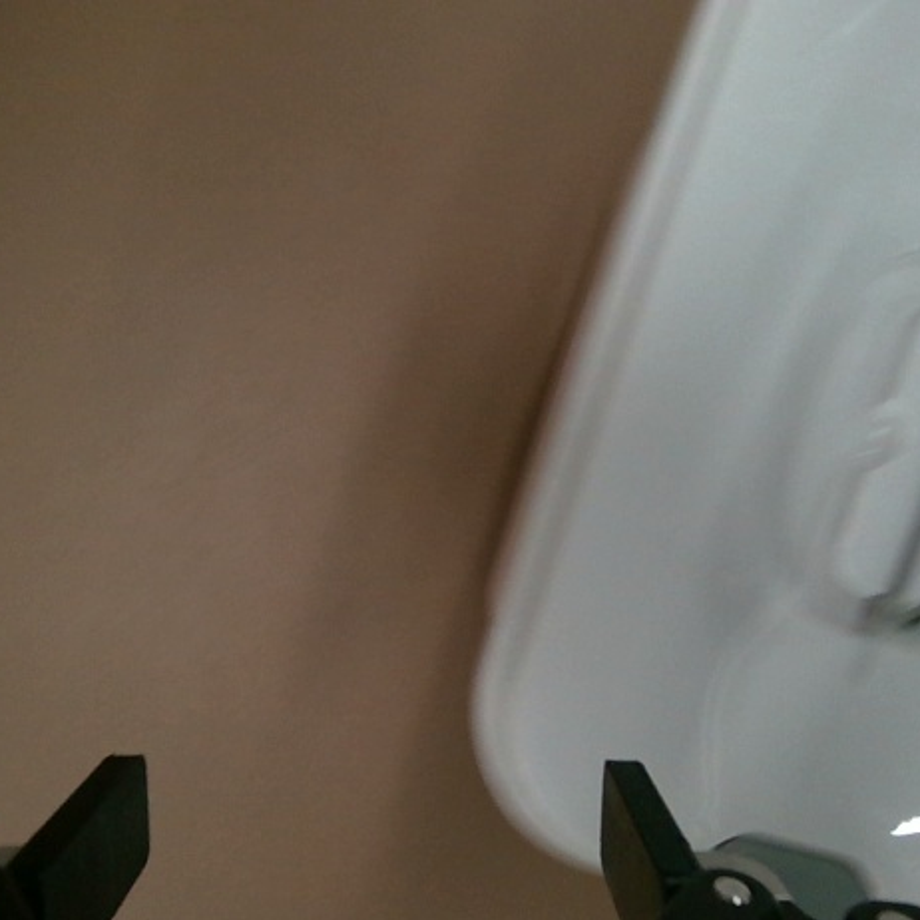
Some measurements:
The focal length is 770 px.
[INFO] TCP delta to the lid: right 121 millimetres, up 22 millimetres, forward 82 millimetres
